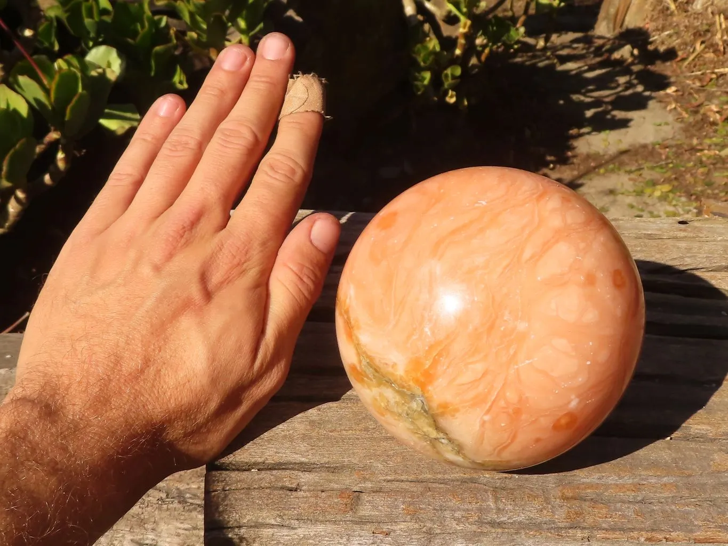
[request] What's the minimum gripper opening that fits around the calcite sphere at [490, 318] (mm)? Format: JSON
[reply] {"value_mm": 138}
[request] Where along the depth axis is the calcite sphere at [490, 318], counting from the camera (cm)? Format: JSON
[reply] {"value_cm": 38.5}
